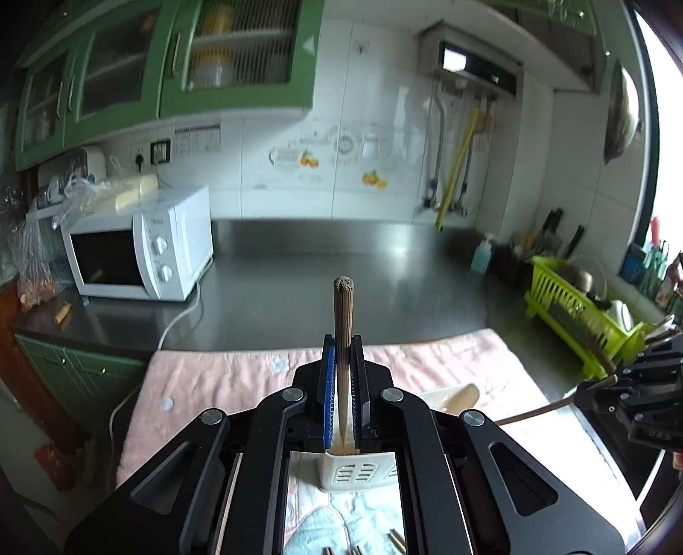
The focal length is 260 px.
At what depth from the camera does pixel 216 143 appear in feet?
2.389

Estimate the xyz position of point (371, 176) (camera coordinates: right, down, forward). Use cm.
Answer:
(9.8, -36.0, 90.4)

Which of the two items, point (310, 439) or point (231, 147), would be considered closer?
point (310, 439)

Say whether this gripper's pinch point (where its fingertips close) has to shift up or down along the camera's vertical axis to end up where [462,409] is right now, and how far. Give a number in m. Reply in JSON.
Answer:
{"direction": "down", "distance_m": 0.134}

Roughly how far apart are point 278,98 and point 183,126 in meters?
0.472

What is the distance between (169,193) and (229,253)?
320 mm

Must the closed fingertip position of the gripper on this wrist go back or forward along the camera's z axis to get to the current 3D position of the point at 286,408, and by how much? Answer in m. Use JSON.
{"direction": "back", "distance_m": 0.059}

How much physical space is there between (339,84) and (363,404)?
0.934m

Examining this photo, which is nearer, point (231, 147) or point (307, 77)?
point (307, 77)

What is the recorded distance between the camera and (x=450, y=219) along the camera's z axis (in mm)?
1036

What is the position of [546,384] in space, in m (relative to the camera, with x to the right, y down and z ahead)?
(0.483, 0.259, 0.449)

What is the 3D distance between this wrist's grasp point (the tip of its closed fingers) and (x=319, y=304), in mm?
545

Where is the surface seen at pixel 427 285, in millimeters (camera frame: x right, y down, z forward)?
(269, 30, 825)

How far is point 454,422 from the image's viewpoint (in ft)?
0.227

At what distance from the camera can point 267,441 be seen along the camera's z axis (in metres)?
0.057

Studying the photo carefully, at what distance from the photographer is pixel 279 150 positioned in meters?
0.794

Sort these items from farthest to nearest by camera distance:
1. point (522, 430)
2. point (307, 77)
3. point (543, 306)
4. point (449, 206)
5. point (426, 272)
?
point (449, 206)
point (426, 272)
point (543, 306)
point (307, 77)
point (522, 430)

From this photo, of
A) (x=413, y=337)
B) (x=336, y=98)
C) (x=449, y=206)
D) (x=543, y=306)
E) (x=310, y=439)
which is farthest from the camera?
(x=449, y=206)

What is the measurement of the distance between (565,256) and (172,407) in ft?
4.216

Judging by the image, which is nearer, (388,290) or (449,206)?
(388,290)

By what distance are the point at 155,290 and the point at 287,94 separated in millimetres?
565

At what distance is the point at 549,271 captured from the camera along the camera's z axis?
61.7 cm

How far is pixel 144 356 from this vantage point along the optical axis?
1.434ft

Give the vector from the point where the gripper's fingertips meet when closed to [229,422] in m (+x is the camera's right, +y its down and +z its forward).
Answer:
(-0.035, 0.011, -0.063)

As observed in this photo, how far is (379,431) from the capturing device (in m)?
0.069

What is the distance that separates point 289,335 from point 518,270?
85.6cm

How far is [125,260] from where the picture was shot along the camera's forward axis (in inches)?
19.73
